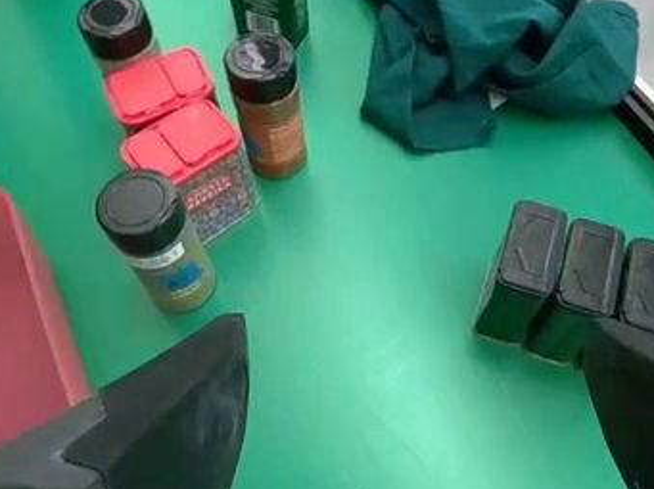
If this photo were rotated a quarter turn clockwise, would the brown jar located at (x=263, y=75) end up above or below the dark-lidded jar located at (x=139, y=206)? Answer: below
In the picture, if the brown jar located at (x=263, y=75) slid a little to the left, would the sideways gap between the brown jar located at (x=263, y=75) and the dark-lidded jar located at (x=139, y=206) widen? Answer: no
